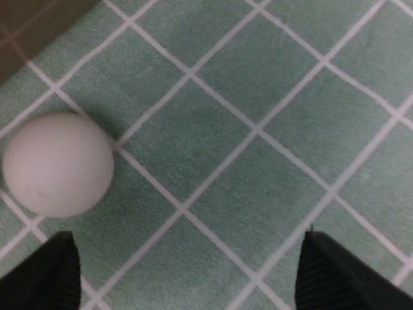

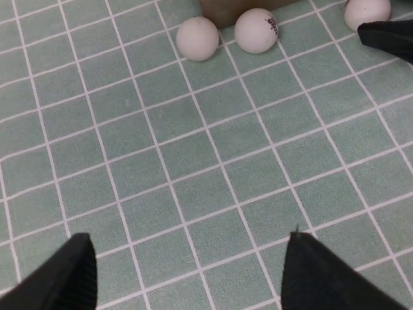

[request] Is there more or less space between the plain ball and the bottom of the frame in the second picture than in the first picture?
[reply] More
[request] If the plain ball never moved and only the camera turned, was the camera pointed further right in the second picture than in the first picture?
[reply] No
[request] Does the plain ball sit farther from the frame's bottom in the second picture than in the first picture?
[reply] Yes
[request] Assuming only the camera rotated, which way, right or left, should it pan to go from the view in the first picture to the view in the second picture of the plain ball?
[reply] Left
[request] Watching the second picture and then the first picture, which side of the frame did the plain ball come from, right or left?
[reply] Right
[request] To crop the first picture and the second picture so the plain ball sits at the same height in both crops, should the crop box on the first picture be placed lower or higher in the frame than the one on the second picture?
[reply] Lower
